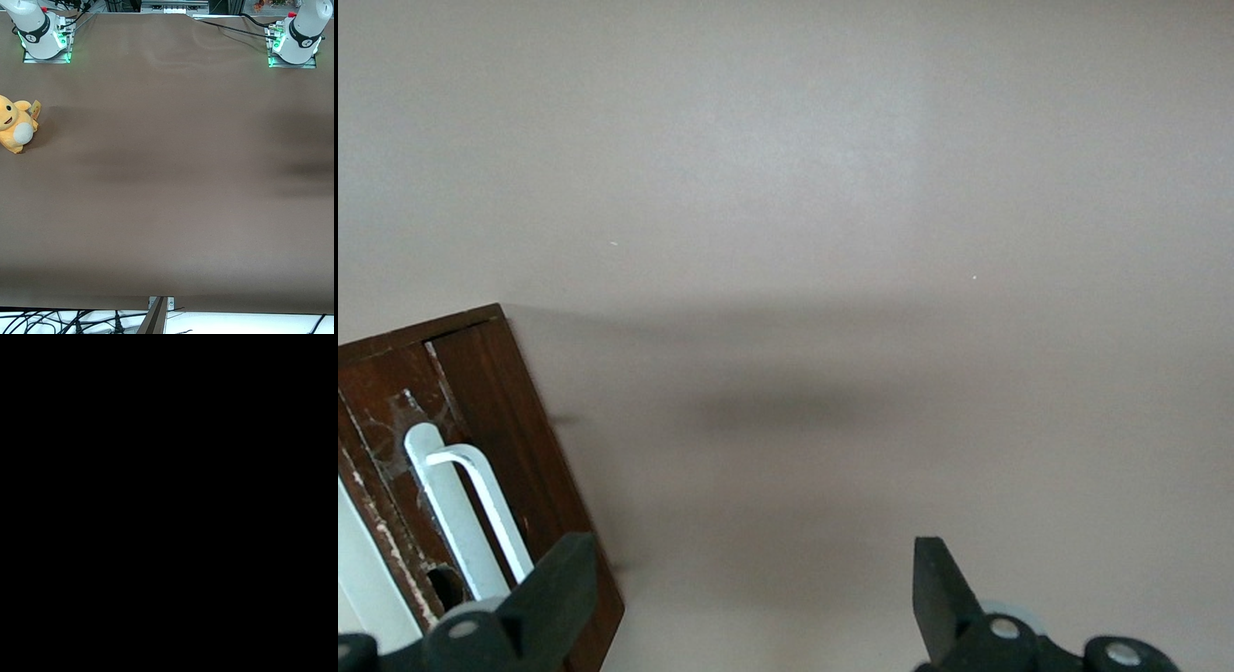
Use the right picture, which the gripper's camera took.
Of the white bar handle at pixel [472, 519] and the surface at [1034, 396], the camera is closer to the white bar handle at pixel [472, 519].
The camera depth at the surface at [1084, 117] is 46.1 centimetres.
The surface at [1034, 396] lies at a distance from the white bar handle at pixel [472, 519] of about 49.1 centimetres.
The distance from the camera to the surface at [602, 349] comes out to 51.8 centimetres.
